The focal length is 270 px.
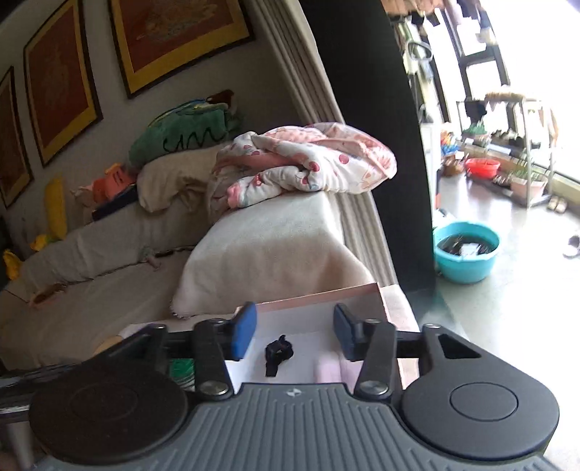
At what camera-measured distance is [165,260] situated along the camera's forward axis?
1011 mm

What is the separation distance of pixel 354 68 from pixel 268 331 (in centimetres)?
79.1

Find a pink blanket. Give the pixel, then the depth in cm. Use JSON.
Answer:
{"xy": [308, 159], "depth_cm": 50.7}

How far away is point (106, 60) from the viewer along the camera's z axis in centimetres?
94.9

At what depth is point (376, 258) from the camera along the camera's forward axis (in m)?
0.889

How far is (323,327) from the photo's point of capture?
36.5 cm

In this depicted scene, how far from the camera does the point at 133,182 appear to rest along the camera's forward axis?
1110mm

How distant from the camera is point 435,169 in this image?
4.003 feet

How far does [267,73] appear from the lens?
101.4cm

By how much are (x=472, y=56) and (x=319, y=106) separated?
2.441 m

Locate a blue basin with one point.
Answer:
[467, 253]

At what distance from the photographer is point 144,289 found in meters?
0.827

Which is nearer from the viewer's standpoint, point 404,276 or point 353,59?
point 353,59

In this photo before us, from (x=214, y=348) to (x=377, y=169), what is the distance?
0.576m

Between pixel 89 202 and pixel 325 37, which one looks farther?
pixel 89 202

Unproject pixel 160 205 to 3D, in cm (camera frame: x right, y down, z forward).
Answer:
(-54.1, -15.1, 99.7)

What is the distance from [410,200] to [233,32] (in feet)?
3.479

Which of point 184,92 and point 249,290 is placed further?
point 184,92

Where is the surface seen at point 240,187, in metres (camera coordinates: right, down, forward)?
(-0.112, -0.115, 0.556)
